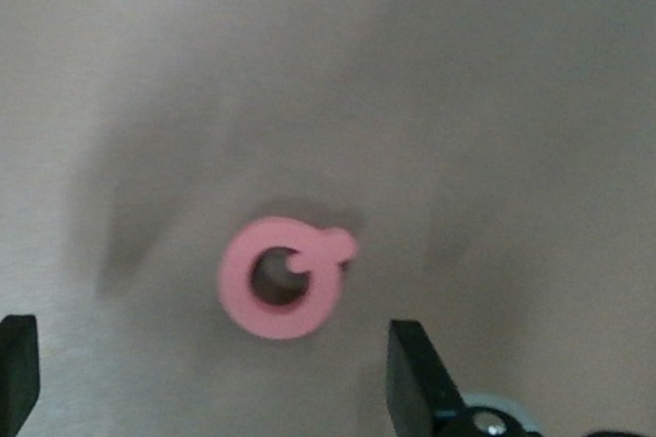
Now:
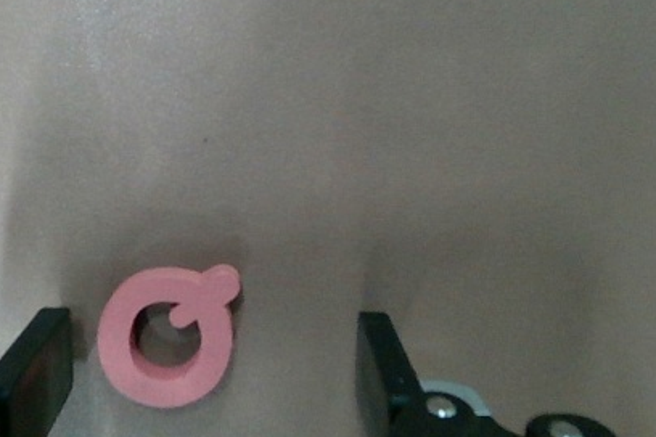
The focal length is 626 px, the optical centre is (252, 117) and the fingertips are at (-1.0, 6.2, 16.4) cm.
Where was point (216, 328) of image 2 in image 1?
[327, 281]
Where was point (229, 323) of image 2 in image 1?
[339, 279]
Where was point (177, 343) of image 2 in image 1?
[286, 286]
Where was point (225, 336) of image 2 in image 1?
[335, 289]
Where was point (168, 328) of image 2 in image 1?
[284, 270]
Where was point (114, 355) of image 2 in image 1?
[234, 287]
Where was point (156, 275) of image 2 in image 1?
[279, 224]
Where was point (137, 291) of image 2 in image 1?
[260, 234]
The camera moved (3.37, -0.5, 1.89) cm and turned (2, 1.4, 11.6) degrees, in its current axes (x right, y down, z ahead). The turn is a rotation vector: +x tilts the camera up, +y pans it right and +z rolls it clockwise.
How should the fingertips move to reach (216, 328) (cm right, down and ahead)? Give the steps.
Match in image 1: (327, 281)
Lens distortion: small
With the camera's turn undone = (327, 281) rotated by (-2, -1.4, -11.6) degrees = (346, 287)
Parallax in x = 346 - 216 = 130 px
Pixels from centre = 346 - 252 = 94 px
Depth = (focal length × move right - pixels from centre × move ahead) / parallax = (626 × 3.37 - 94 × 1.89) / 130 = (2109.62 - 177.66) / 130 = 1931.96 / 130 = 14.9 cm
Right of the camera = (x - centre x) × depth / focal length = (216 - 252) × 14.9 / 626 = -0.9 cm
Down from the camera = (y - centre y) × depth / focal length = (328 - 117) × 14.9 / 626 = 5.0 cm
Offset = (right, down, depth) - fingertips = (-0.9, 5.0, 14.9) - (-1.0, 6.2, 16.4) = (0.1, -1.2, -1.5) cm
Between the fingers? maybe
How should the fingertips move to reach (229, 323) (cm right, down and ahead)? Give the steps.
Match in image 1: (339, 279)
Lens distortion: small
With the camera's turn undone = (339, 279) rotated by (-2, -1.4, -11.6) degrees = (357, 282)
Parallax in x = 357 - 229 = 128 px
Pixels from centre = 357 - 252 = 105 px
Depth = (focal length × move right - pixels from centre × move ahead) / parallax = (626 × 3.37 - 105 × 1.89) / 128 = (2109.62 - 198.45) / 128 = 1911.17 / 128 = 14.9 cm
Right of the camera = (x - centre x) × depth / focal length = (229 - 252) × 14.9 / 626 = -0.5 cm
Down from the camera = (y - centre y) × depth / focal length = (323 - 117) × 14.9 / 626 = 4.9 cm
Offset = (right, down, depth) - fingertips = (-0.5, 4.9, 14.9) - (-1.0, 6.2, 16.4) = (0.5, -1.3, -1.5) cm
Between the fingers? maybe
